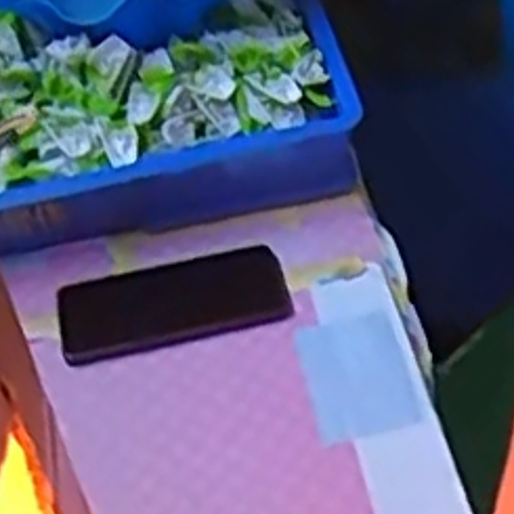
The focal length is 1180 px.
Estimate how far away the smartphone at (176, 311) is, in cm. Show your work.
Edges: (58, 330), (285, 279)
Real size across the line of sight ≈ 17.1 cm
Apparent size = √((285 − 58)² + (330 − 279)²) = 233 px
Depth = focal length × real size / apparent size = 1180 × 17.1 / 233 = 86.6 cm
